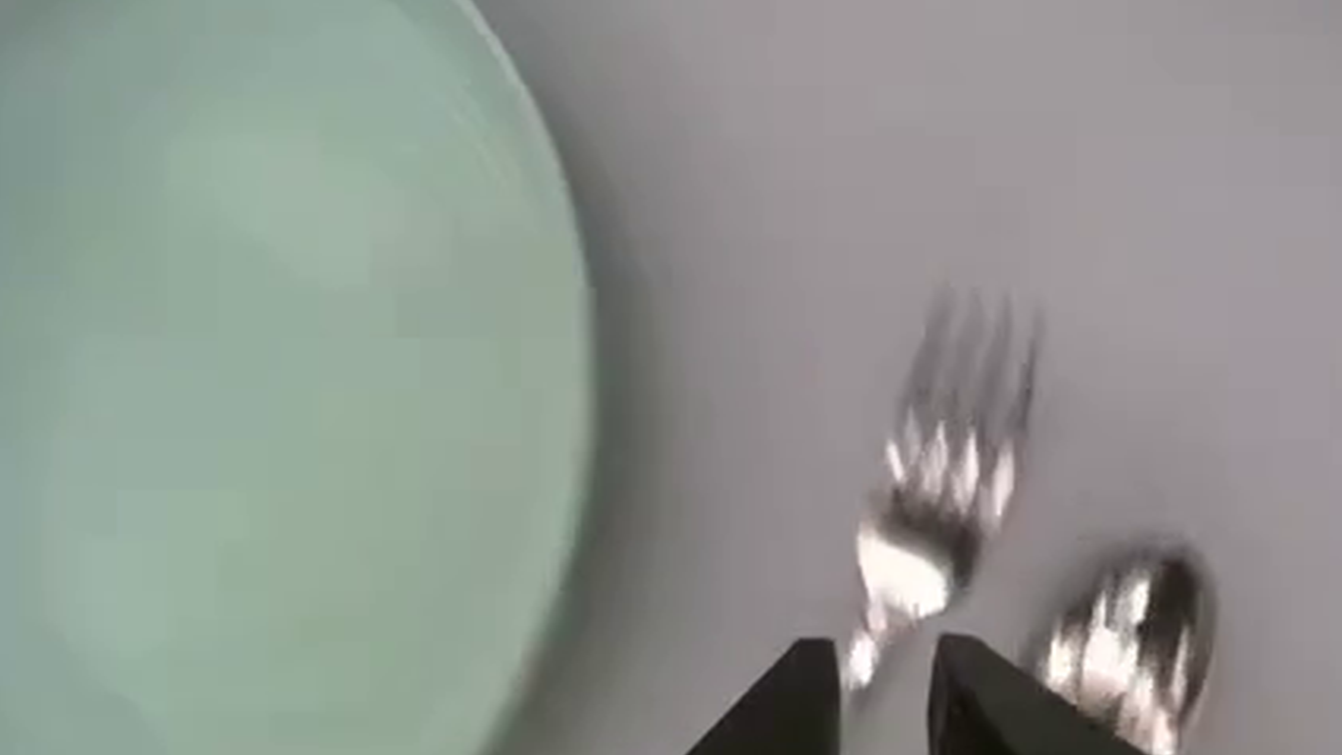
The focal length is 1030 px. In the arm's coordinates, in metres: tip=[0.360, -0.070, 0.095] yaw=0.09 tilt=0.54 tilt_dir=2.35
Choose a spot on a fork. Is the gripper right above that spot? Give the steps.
Fork: pixel (939, 503)
Going straight down, the gripper lands at: (1026, 632)
Gap right in the image ≈ -0.017 m
Gap up in the image ≈ 0.027 m
Image right, in the arm's axes = (cos(yaw), sin(yaw)) = (cos(0.09), sin(0.09)) = (0.996, 0.090)
Image up, in the arm's axes = (-sin(yaw), cos(yaw)) = (-0.090, 0.996)
Move = gap right × image right + gap up × image up = -0.017 × (0.996, 0.090) + 0.027 × (-0.090, 0.996) = (-0.019, 0.025) m
Goal = tip + move = (0.360, -0.070) + (-0.019, 0.025) = (0.341, -0.045) m
Distance to move = √((-0.019)² + 0.025²) = 0.031 m
Lined up (within 0.02 m)? 0.031 ≥ 0.02, so no
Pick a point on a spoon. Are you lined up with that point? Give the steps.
Spoon: pixel (1122, 655)
Going straight down, the gripper lands at: (1026, 632)
Gap right in the image ≈ 0.019 m
Gap up in the image ≈ -0.004 m
Image right, in the arm's axes = (cos(yaw), sin(yaw)) = (cos(0.09), sin(0.09)) = (0.996, 0.090)
Image up, in the arm's axes = (-sin(yaw), cos(yaw)) = (-0.090, 0.996)
Move = gap right × image right + gap up × image up = 0.019 × (0.996, 0.090) + (-0.004) × (-0.090, 0.996) = (0.019, -0.002) m
Goal = tip + move = (0.360, -0.070) + (0.019, -0.002) = (0.379, -0.072) m
Distance to move = √(0.019² + (-0.002)²) = 0.019 m
Lined up (within 0.02 m)? 0.019 < 0.02, so yes
